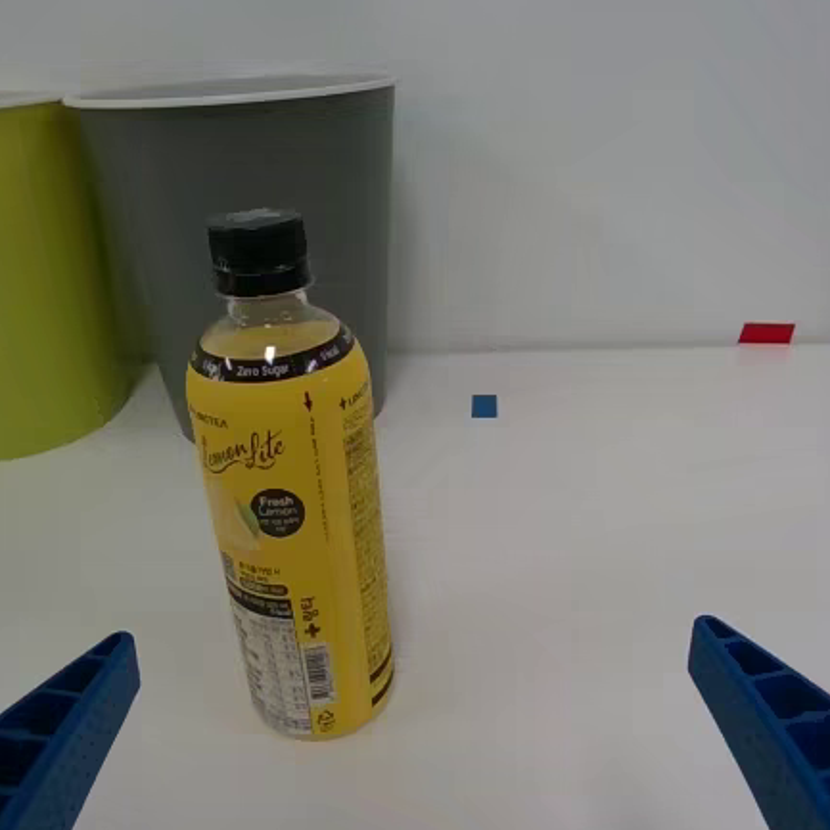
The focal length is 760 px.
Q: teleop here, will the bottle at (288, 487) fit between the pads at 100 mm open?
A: yes
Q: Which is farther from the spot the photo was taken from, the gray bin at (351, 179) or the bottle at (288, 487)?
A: gray bin
